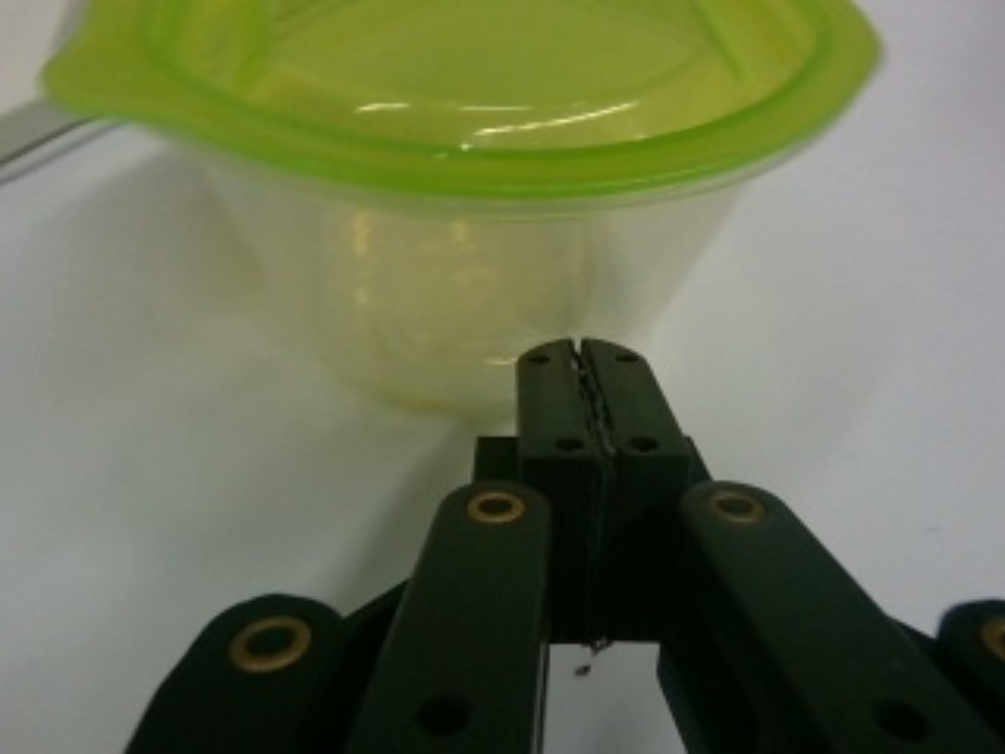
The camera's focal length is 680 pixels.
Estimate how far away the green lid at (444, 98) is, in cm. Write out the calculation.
Physical span ≈ 19.6 cm
Edge pixels: (58, 98), (849, 98)
Span in pixels = 849 − 58 = 791 px
Distance = focal length × physical span / span in pixels = 680 × 19.6 / 791 = 16.8 cm
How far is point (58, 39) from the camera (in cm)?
16.0
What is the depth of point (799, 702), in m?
0.050
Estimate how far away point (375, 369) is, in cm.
13.1
